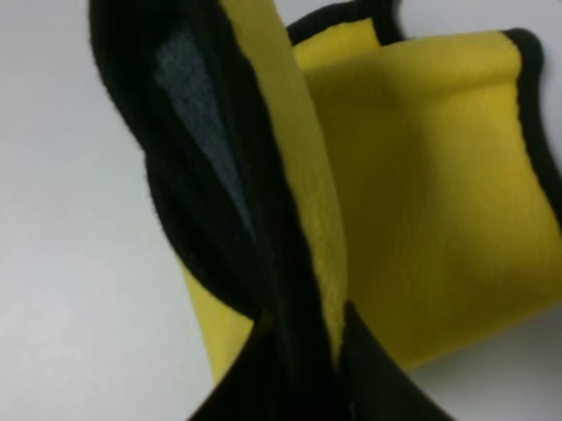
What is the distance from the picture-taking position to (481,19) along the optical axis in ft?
0.78

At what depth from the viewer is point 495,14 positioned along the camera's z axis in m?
0.24

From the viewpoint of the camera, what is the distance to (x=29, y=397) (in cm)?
22.4
